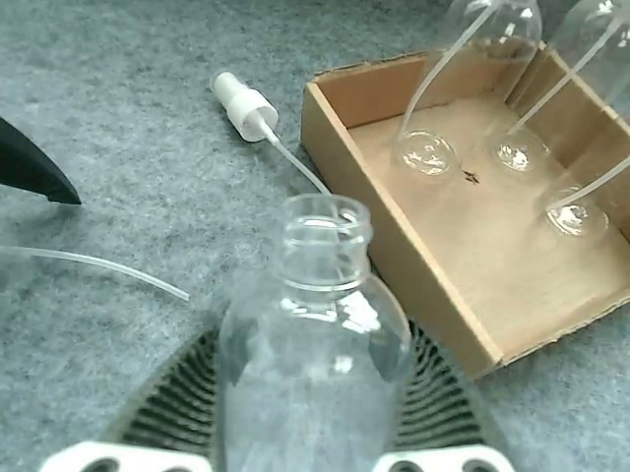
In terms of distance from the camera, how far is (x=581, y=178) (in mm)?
265

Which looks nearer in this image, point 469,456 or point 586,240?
point 469,456

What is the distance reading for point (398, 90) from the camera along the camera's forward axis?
255 mm

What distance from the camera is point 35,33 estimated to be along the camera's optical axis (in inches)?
10.43

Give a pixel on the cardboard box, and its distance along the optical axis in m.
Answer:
(394, 236), 0.184 m

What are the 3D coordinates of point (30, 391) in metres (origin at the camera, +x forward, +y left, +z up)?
(0.166, 0.111, -0.058)

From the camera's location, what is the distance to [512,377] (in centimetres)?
20.0

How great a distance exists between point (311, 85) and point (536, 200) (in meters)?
0.146

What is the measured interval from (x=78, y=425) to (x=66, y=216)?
94mm

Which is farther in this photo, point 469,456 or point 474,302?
point 474,302

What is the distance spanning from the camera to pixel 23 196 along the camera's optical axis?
207 mm

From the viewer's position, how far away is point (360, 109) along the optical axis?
0.249 m

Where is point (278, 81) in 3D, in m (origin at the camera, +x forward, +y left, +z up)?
(0.276, 0.030, 0.097)

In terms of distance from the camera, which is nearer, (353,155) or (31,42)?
(353,155)

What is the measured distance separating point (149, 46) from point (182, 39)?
0.021 metres

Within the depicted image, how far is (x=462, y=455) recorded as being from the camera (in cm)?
7.4

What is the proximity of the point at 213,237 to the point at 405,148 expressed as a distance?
123 mm

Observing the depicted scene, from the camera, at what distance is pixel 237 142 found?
0.804 ft
